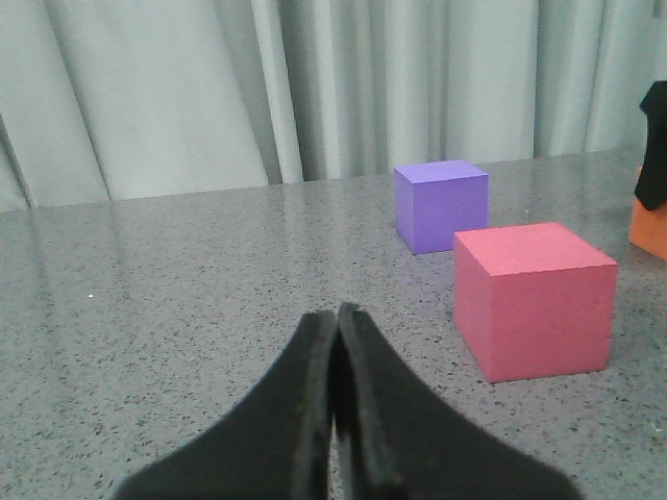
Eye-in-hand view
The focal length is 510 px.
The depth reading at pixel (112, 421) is 250 millimeters.
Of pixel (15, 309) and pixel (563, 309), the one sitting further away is pixel (15, 309).
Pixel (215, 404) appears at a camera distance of 256 millimeters.
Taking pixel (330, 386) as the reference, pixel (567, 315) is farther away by 142 millimeters.
